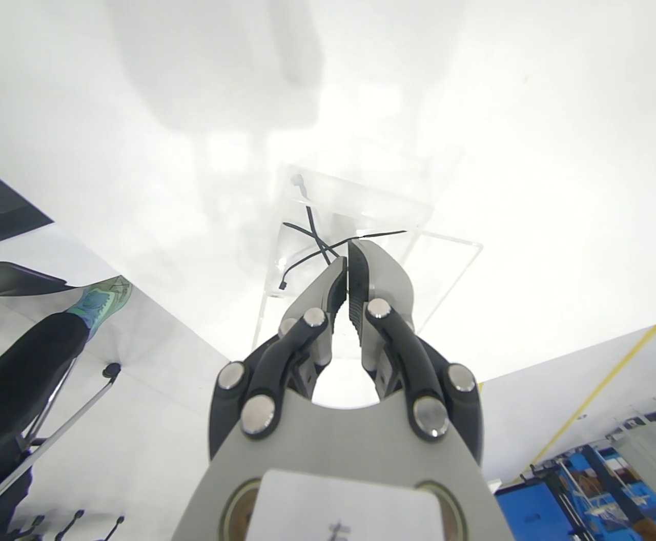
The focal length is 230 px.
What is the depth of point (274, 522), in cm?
4.1
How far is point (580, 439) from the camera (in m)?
3.389
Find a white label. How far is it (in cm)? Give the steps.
Location: (294, 506)
Endpoints: (255, 505), (439, 505)
Size in the image = 439 - 255 = 184 px
Actual size ≈ 3.5 cm
Distance = focal length × actual size / size in the image = 230 × 3.5 / 184 = 4.4 cm
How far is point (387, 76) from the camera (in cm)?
10.2
